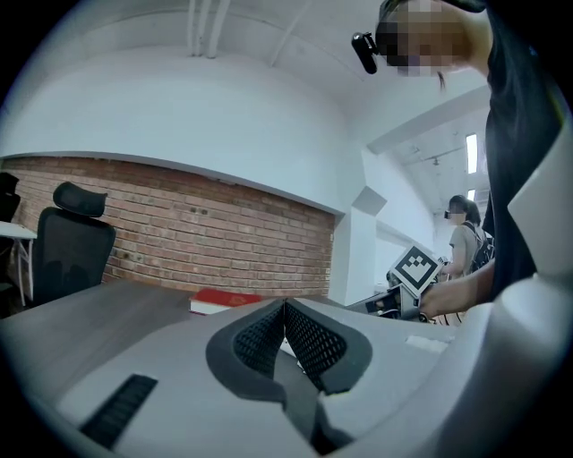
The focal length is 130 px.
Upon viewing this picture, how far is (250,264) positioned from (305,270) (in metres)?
0.461

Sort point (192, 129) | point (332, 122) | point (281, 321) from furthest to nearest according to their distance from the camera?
1. point (332, 122)
2. point (192, 129)
3. point (281, 321)

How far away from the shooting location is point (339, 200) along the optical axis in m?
1.145

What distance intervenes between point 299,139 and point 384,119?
0.943m

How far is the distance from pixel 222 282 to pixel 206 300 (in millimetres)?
368

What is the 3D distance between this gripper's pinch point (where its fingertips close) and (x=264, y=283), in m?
0.889

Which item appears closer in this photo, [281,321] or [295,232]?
[281,321]

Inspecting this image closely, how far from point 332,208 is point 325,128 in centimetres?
90.3

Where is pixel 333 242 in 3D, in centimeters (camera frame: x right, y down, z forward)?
(45.1, 13.1, 124.4)

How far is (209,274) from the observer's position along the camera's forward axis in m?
0.766

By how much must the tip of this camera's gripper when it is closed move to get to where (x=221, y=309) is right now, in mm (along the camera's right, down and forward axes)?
(-250, 251, 325)

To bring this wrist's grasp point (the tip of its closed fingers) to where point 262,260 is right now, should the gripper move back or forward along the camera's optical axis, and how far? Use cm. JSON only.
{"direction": "forward", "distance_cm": 82.3}

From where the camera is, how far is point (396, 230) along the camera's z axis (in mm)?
1597

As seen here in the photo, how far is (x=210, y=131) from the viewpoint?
0.717 m

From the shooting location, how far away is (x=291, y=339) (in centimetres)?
9.3

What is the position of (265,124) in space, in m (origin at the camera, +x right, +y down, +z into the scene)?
(-0.162, -0.821, 0.899)

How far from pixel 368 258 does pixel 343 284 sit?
0.360 metres

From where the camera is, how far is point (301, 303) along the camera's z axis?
3.88 inches

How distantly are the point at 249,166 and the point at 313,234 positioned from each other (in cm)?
74.3

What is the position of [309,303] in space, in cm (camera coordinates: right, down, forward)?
(1.8, 6.0, 9.9)

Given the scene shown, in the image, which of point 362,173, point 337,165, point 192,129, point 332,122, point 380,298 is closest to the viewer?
point 380,298

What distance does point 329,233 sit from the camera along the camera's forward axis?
1.246m

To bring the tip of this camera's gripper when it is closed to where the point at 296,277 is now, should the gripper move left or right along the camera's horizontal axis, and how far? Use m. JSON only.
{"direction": "right", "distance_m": 0.076}

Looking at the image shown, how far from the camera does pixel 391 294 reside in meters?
0.167

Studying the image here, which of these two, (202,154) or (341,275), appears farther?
(341,275)

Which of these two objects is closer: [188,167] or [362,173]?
[188,167]

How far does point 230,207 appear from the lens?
874mm
